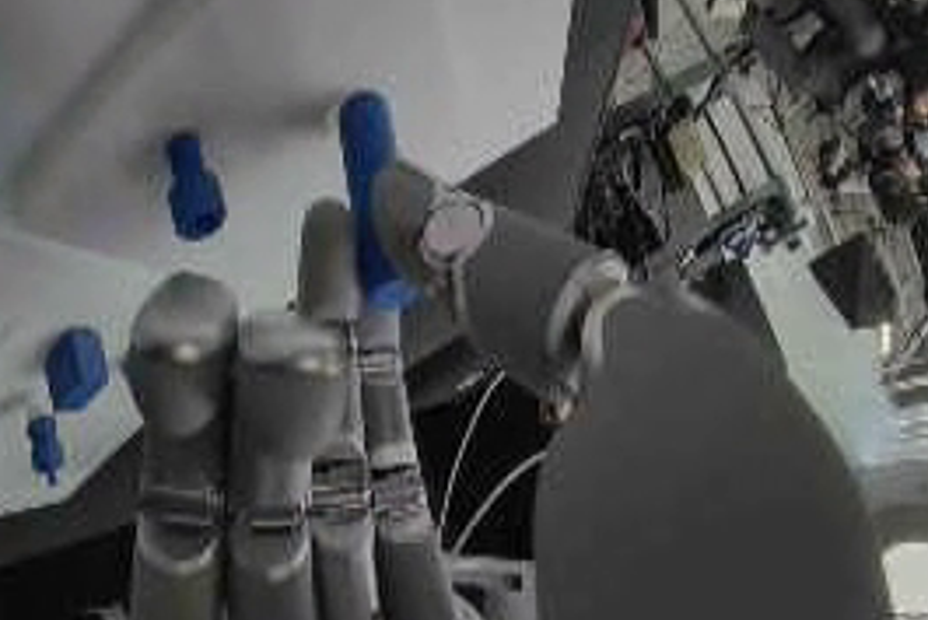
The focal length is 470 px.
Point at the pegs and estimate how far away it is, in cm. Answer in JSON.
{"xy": [197, 183], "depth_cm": 9.7}
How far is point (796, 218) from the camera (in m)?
1.17
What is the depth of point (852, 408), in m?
2.86
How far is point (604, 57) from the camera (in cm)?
19.6
